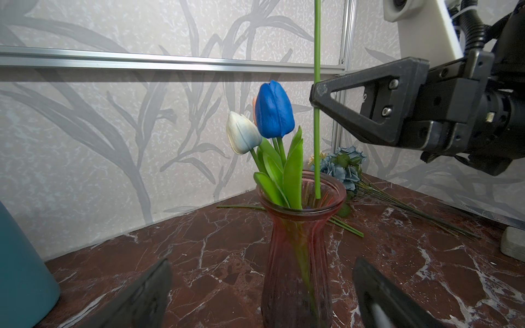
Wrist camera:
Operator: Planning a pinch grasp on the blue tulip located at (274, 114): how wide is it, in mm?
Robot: About 28 mm across.
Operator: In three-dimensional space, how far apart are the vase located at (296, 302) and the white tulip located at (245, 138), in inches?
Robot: I'd say 8 in.
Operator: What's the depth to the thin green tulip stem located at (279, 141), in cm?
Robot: Maybe 16 cm.
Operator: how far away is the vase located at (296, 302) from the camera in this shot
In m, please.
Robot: The camera is 0.22 m from the vase located at (296, 302).
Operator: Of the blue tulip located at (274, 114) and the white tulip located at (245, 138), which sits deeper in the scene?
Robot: The white tulip is further.
